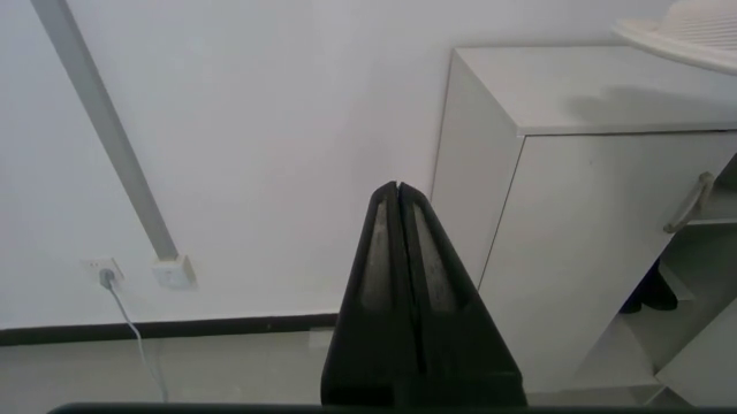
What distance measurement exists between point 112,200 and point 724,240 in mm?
1147

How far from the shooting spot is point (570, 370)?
0.74m

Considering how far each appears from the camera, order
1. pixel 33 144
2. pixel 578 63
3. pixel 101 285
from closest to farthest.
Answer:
pixel 578 63
pixel 33 144
pixel 101 285

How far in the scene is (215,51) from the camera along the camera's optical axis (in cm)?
56.2

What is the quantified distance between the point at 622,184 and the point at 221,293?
85.3 centimetres

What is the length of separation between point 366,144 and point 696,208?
0.48m

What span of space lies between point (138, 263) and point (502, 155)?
80.7 cm

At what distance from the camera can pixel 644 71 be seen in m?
0.49

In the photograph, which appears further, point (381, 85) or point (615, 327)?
point (615, 327)

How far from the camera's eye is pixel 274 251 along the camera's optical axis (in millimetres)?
843

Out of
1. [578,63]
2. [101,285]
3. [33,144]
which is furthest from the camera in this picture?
[101,285]

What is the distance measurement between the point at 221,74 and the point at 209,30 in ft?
0.21

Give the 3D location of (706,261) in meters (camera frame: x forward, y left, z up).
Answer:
(0.708, -0.652, -0.095)

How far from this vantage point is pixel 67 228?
76.2 cm

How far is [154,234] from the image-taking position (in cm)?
76.0

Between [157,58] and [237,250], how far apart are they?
0.42 metres

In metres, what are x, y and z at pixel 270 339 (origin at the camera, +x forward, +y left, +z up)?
(1.023, 0.262, -0.350)

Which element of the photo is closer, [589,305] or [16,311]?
[589,305]

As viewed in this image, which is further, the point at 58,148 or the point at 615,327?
the point at 615,327

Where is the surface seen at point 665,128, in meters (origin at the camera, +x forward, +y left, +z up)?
(0.374, -0.303, 0.085)

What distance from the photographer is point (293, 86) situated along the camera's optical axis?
23.88 inches

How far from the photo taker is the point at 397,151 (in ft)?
2.29

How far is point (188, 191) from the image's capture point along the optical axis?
0.72 metres
